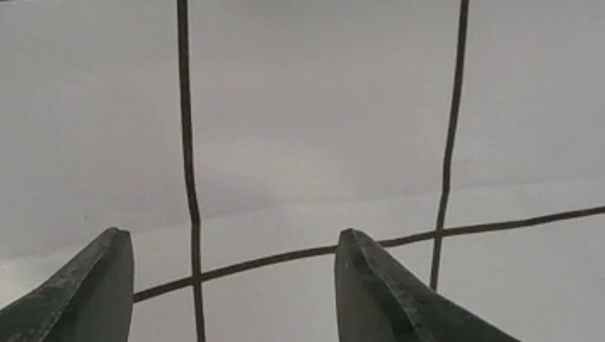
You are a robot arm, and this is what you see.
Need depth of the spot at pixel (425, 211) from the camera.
Its depth is about 23.1 centimeters.
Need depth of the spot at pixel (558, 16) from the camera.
Its depth is about 22.2 centimeters.
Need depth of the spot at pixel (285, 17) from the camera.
Its depth is about 19.1 centimeters.
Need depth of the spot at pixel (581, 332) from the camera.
Its depth is about 27.9 centimeters.
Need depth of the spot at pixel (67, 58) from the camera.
Its depth is about 17.3 centimeters.
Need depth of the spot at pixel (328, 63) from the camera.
Its depth is about 20.0 centimeters.
